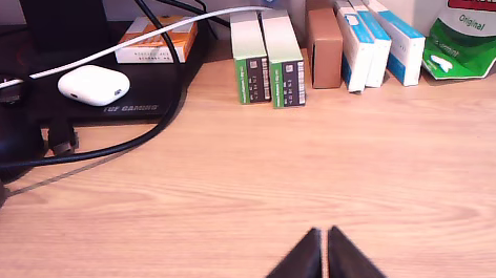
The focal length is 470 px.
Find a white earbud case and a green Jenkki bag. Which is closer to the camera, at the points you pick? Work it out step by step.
White earbud case: at (94, 84), depth ~ 44.0 cm
Green Jenkki bag: at (473, 34), depth ~ 54.0 cm
Depths: 44.0 < 54.0
Closer to the camera: white earbud case
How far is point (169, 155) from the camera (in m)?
0.397
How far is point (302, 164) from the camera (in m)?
0.382
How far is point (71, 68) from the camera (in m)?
0.490
